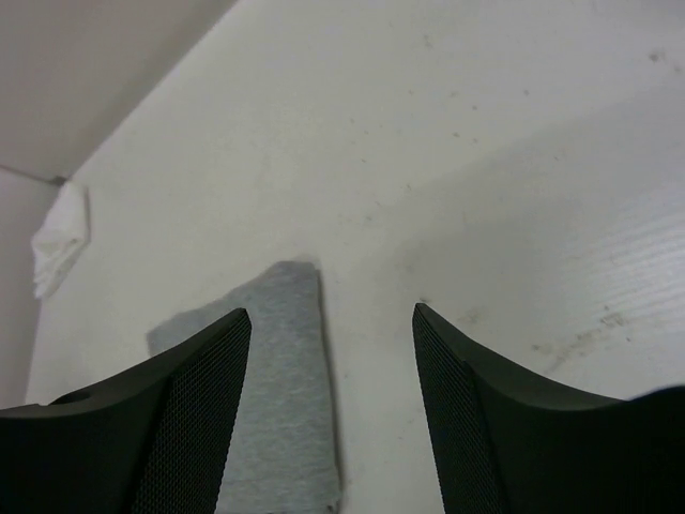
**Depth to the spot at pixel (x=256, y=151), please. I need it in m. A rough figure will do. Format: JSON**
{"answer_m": 0.40}

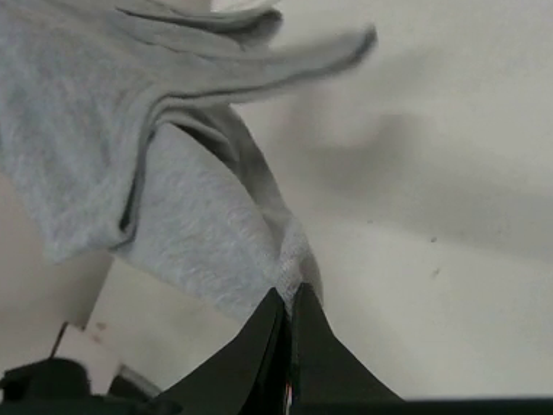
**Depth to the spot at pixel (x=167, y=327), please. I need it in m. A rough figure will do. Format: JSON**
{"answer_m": 0.66}

